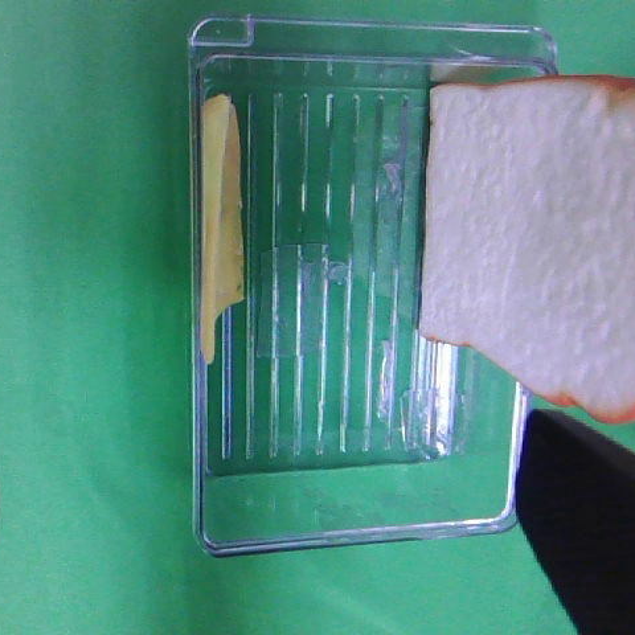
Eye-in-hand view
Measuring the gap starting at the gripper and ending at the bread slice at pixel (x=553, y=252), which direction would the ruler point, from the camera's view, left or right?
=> Right
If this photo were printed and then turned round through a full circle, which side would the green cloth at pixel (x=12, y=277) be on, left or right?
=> Left
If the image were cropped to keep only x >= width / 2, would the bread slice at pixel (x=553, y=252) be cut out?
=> No
